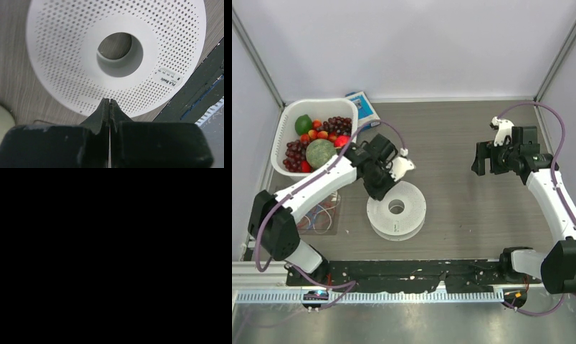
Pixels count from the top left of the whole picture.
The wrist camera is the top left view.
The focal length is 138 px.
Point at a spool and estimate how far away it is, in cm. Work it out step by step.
Location: (63, 70)
Opposite edges: (29, 58), (198, 58)
Apparent span = 198 - 29 = 169 px
True span: about 19.7 cm
Distance from the camera = focal length * true span / apparent span = 138 * 19.7 / 169 = 16.1 cm
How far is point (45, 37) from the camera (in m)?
0.138
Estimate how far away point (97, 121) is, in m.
0.084
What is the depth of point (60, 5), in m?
0.125
